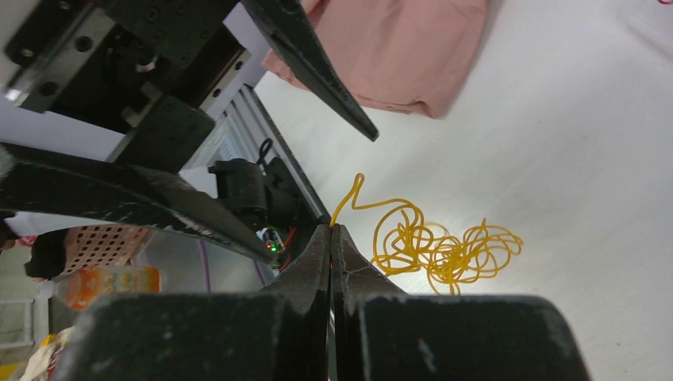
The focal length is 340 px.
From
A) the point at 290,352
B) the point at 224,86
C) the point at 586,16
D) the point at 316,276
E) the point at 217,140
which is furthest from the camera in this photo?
the point at 217,140

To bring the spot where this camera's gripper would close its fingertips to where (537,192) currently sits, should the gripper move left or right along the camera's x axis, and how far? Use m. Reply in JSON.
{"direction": "right", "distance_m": 0.207}

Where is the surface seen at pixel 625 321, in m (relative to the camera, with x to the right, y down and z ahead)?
(0.246, 0.110, 0.288)

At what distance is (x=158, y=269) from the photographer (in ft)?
2.524

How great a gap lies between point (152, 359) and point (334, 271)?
6.5 cm

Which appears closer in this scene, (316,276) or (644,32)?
(316,276)

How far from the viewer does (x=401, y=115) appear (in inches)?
18.07

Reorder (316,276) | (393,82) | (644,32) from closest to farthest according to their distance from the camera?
(316,276), (644,32), (393,82)

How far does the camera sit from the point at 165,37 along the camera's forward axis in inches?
5.14

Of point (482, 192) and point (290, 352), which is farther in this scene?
point (482, 192)

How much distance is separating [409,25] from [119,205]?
17.61 inches

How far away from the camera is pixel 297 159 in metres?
0.567

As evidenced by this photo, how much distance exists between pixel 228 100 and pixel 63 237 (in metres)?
0.447

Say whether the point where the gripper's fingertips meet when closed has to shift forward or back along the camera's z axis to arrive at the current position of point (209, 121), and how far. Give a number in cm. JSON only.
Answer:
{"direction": "forward", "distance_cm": 3.7}

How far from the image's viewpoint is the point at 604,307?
297mm

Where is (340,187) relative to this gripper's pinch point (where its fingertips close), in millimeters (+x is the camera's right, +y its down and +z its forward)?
(9, -22, 352)

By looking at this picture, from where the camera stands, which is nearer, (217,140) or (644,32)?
(644,32)

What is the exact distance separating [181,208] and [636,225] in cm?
36.0

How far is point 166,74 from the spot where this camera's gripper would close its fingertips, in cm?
10.3

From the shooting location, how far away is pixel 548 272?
0.327 metres

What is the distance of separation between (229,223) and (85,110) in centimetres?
8.1

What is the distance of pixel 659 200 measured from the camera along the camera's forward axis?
28.9 centimetres

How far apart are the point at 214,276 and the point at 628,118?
63.5 cm

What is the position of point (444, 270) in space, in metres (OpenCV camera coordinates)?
(0.124, 0.089, 0.388)

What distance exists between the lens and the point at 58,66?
0.381 feet

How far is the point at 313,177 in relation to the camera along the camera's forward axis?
53.7 centimetres

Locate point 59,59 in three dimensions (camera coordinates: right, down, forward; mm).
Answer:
(-93, -45, 115)
